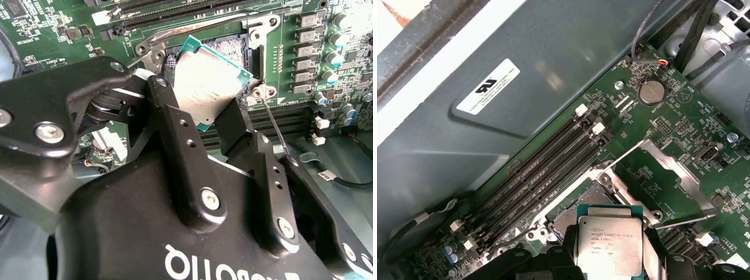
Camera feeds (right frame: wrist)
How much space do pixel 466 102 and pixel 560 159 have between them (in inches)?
4.62

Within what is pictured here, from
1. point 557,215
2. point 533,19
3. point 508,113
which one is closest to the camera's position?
point 533,19

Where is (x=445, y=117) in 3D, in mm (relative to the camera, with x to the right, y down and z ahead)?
(-48, -11, 94)

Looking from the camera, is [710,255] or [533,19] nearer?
[533,19]

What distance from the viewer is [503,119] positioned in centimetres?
13.7

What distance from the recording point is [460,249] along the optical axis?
21.3 centimetres

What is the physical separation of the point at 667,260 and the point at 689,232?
83mm

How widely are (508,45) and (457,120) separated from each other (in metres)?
0.04

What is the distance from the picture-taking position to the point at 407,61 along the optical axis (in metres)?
0.06

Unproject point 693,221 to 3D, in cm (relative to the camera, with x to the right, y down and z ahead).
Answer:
(10.2, 6.0, 17.7)

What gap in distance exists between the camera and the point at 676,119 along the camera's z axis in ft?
0.63

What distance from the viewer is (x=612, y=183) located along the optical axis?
0.626 feet

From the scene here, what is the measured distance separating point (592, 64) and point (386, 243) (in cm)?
19.9

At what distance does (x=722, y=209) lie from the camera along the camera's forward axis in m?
0.18

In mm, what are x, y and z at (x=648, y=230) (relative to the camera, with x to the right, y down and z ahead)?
(54, 54, 144)

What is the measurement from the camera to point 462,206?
0.704 feet

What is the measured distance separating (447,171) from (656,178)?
0.515ft

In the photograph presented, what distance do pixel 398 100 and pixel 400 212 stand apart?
0.12 m

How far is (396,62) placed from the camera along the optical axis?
6.1cm

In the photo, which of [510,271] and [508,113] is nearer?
[510,271]

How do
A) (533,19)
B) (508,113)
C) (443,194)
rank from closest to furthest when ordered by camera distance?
(533,19) → (508,113) → (443,194)

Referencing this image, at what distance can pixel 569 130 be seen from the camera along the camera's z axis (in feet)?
0.66

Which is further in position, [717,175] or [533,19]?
[717,175]
